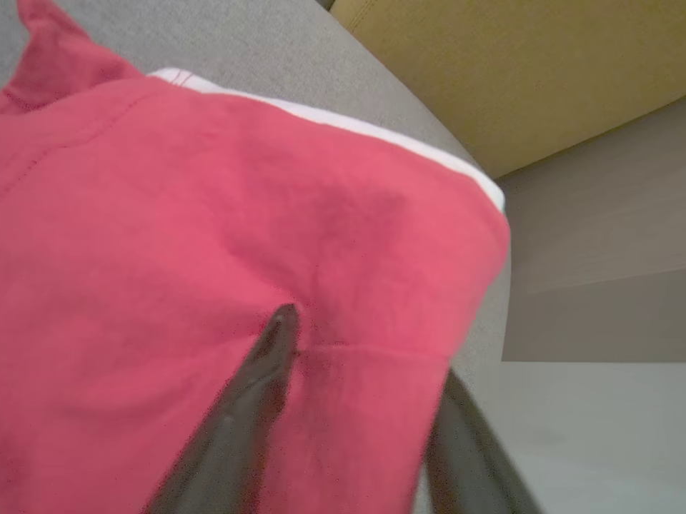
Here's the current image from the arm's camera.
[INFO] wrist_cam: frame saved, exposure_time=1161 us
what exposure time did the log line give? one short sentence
The logged exposure time was 1161 us.
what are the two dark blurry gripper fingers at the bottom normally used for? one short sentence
They are used to grasp and hold objects.
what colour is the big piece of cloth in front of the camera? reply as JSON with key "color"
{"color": "pinkish red"}
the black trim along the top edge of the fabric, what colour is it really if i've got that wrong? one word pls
White
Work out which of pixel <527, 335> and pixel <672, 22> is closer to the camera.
Pixel <672, 22>
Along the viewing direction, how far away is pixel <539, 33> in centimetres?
32.1 centimetres
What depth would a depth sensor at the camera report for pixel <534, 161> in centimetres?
44.2 centimetres
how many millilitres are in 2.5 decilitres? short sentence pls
There are 250 millilitres in 2.5 decilitres.
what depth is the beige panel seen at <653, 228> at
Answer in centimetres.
33.1 centimetres
